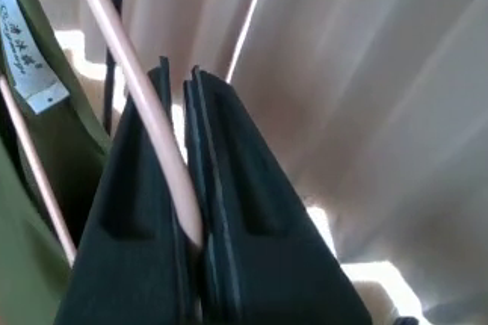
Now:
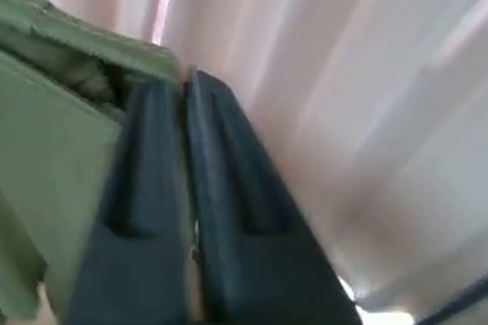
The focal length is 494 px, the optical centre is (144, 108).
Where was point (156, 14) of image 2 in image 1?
[246, 8]
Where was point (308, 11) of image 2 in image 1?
[409, 17]
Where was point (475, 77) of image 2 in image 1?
out of view
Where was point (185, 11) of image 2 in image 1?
[276, 7]
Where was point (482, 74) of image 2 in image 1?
out of view
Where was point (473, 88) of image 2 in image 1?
out of view
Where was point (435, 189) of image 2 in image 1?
out of view
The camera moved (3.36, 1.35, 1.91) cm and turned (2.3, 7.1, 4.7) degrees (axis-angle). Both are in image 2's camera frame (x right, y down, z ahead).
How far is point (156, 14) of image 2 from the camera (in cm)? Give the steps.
In image 1: (246, 8)
Lens distortion: small
Corrected for the turn = (246, 8) rotated by (-2.3, -7.1, -4.7) degrees = (176, 25)
Parallax in x = 176 - 156 = 20 px
Pixels from centre = 176 - 144 = 32 px
Depth = (focal length × move right - pixels from centre × move ahead) / parallax = (494 × 3.36 - 32 × 1.91) / 20 = (1659.84 - 61.12) / 20 = 1598.72 / 20 = 79.9 cm
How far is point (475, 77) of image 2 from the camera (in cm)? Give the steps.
In image 1: out of view, so can't triangulate
Depth by eye ≈ 64.3 cm
